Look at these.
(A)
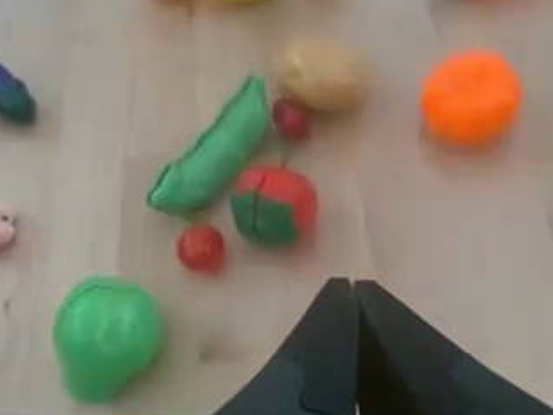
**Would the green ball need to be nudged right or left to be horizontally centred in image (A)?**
right

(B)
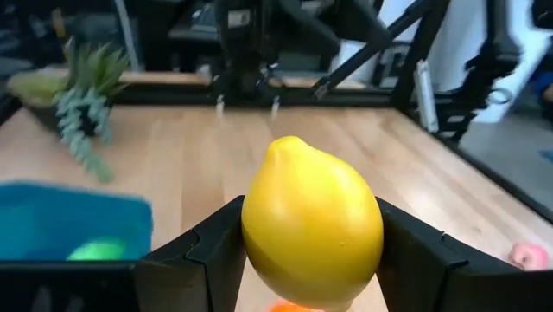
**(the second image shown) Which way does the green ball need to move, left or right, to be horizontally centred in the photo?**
right

